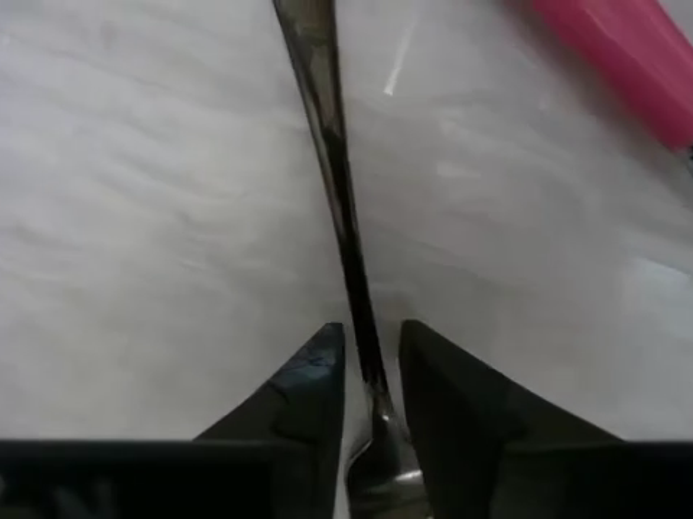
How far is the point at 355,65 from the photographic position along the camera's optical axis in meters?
0.088

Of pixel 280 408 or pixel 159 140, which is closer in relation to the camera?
pixel 280 408

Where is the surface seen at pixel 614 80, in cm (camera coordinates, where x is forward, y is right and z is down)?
(8.5, 4.7, -3.2)

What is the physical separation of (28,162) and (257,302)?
0.189 feet

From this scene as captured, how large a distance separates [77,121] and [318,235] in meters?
0.055

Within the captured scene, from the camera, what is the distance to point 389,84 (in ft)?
0.292

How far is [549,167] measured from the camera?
9.1cm

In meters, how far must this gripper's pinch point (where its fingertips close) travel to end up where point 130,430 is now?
0.061

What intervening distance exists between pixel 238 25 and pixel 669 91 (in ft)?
0.255

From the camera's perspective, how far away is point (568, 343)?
0.325 ft

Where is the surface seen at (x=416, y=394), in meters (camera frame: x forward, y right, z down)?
(0.088, 0.013, 0.025)

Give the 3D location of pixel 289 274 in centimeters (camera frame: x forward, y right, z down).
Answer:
(9.9, -1.2, 0.3)

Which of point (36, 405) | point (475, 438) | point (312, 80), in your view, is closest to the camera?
point (475, 438)

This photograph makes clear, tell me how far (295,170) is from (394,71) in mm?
27

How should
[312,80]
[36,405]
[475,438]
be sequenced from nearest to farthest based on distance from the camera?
[475,438]
[312,80]
[36,405]

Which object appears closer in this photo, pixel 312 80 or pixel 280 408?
pixel 280 408

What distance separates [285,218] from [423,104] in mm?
35

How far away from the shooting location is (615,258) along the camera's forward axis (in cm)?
9.4

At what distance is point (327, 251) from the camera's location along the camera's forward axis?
0.318ft

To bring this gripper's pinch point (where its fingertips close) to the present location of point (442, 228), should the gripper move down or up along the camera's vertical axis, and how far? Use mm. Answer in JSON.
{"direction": "up", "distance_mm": 26}

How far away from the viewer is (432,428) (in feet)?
0.261

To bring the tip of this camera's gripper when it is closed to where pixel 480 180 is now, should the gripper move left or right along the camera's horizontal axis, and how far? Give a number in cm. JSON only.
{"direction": "right", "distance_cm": 2.1}

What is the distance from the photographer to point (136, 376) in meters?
0.107

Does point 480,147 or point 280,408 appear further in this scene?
point 480,147

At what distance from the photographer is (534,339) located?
0.326 ft

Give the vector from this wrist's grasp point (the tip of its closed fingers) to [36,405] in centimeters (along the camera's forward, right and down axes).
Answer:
(0.1, -8.1, 1.6)
